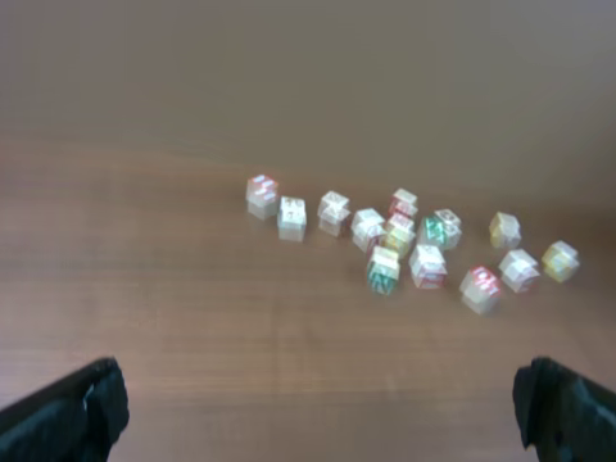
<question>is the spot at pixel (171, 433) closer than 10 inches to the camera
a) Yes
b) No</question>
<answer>b)</answer>
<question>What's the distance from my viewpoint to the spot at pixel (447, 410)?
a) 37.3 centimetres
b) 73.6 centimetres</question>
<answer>a)</answer>
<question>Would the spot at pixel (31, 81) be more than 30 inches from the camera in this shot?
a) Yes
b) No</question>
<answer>b)</answer>
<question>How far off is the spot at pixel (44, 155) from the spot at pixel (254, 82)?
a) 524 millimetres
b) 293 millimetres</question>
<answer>b)</answer>
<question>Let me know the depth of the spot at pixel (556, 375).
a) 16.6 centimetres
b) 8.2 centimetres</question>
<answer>b)</answer>
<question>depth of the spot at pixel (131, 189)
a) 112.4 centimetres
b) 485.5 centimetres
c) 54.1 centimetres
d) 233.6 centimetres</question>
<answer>c)</answer>
